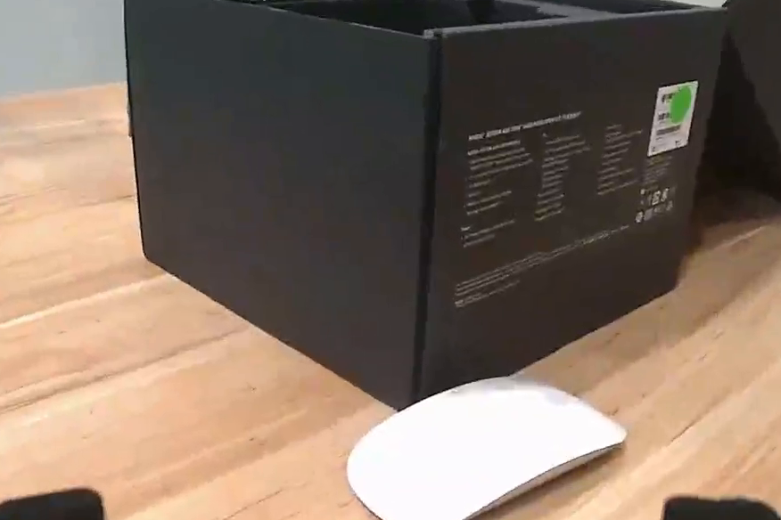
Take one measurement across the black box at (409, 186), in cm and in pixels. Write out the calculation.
Actual size ≈ 29.4 cm
Edges: (137, 186), (694, 186)
Size in the image = 694 − 137 = 557 px
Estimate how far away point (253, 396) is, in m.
0.365
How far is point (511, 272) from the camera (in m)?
0.360
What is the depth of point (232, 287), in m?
0.428
